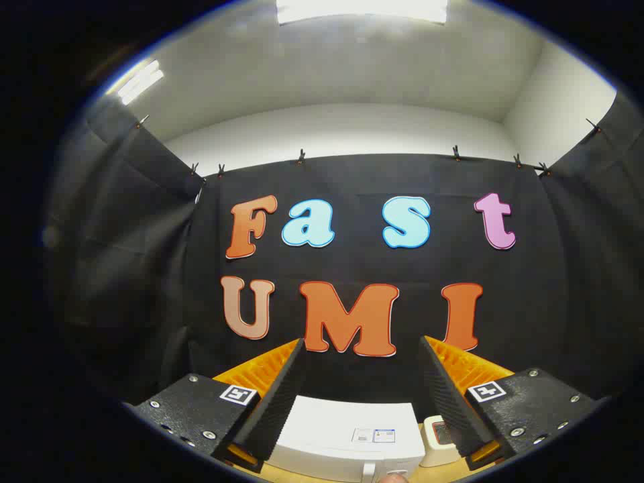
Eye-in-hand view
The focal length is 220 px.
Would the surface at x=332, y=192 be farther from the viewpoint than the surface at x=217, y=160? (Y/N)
N
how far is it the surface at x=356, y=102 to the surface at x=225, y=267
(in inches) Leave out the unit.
88.2
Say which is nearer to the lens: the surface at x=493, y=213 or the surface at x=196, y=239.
surface at x=493, y=213
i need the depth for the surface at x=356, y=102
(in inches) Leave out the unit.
75.3
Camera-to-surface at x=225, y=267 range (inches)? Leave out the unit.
36.3
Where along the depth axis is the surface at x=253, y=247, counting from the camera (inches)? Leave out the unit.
35.8
